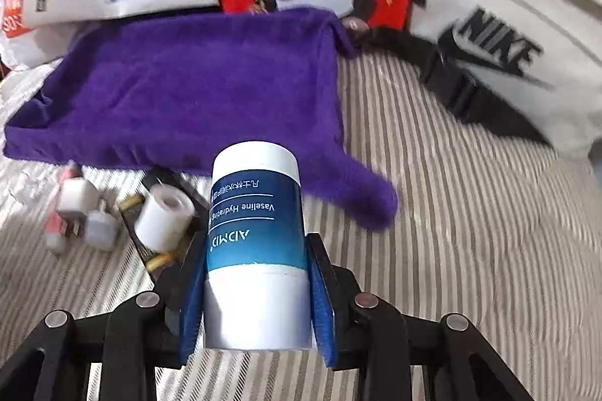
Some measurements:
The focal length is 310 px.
**Turning the image 90 degrees clockwise, in which half would the tape roll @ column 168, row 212 land, bottom or top?**
top

**If a sonar at the camera pinged, whose echo would come back first, the tape roll or the bottle @ column 257, row 277?**
the bottle

